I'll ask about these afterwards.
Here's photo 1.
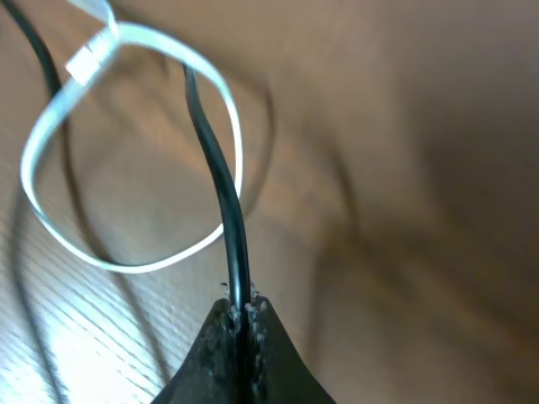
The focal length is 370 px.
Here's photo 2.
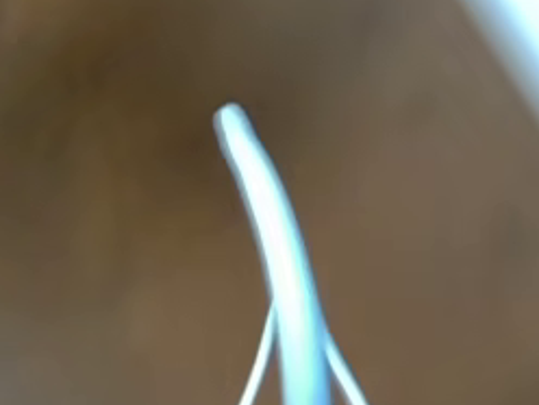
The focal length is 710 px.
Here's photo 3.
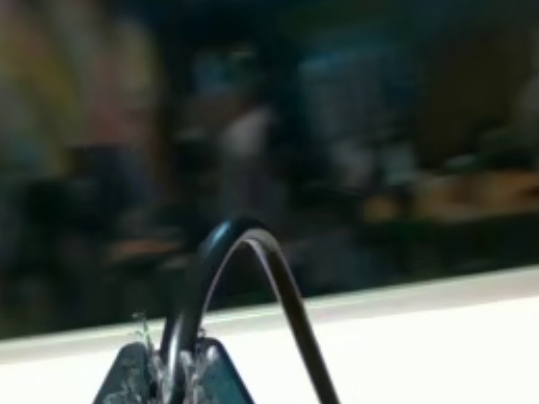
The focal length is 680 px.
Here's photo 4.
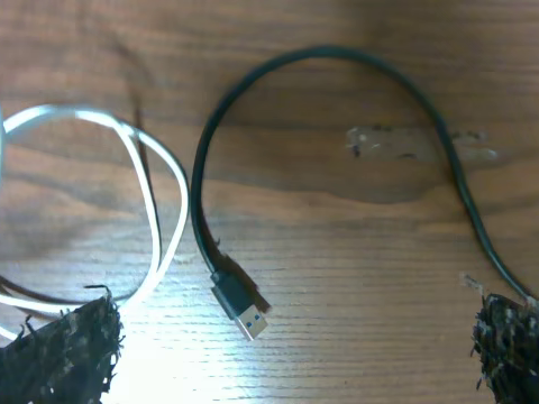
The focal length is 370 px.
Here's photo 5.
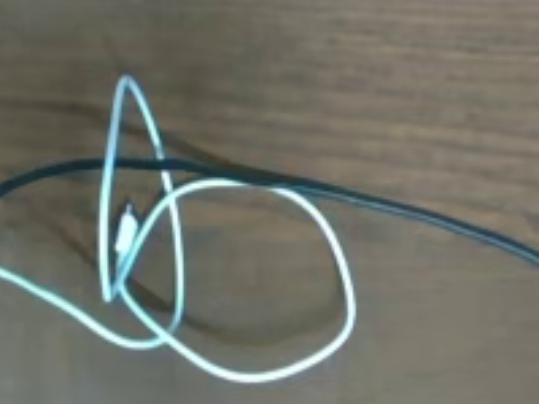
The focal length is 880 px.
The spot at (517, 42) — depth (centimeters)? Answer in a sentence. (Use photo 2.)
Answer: The spot at (517, 42) has a depth from the camera of 53.6 centimeters.
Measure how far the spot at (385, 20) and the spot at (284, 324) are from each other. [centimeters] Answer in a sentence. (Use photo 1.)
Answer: The estimated distance from the spot at (284, 324) to the spot at (385, 20) is 17.0 centimeters.
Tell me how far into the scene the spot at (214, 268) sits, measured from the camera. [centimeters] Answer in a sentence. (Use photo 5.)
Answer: Looking through the camera, the spot at (214, 268) is about 38.5 centimeters away.
